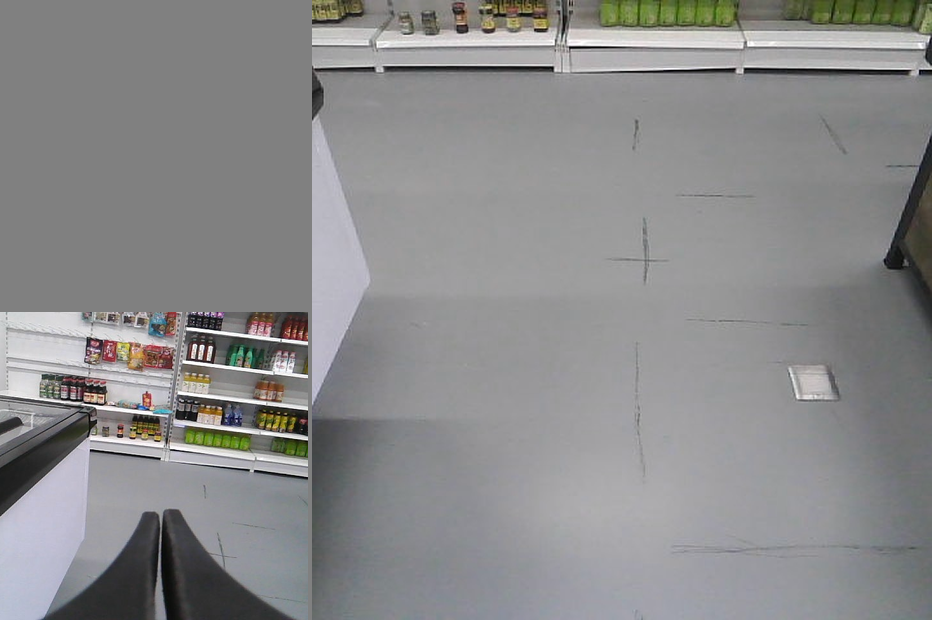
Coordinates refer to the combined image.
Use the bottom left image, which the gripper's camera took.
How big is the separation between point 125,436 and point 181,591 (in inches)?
132.66

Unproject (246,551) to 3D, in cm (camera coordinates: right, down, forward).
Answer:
(53.2, 49.4, 185.3)

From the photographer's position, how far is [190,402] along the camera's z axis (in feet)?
10.540

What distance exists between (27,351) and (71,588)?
2.770 m

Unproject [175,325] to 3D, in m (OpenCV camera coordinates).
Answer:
(0.217, -1.419, 3.152)

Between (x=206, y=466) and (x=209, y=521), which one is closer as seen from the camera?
(x=209, y=521)

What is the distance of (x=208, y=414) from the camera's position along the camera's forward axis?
3162 mm

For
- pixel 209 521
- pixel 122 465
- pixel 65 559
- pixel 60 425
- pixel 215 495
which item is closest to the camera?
pixel 60 425

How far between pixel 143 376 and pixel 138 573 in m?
3.429

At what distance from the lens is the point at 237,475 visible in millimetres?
3094

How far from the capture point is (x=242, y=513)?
91.36 inches

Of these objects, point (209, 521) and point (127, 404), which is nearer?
point (209, 521)

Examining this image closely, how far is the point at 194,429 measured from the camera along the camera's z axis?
10.967 feet

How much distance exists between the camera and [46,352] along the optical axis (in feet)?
10.958

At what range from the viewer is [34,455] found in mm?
637

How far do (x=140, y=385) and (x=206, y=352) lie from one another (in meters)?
0.808

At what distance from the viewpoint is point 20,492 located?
591 mm
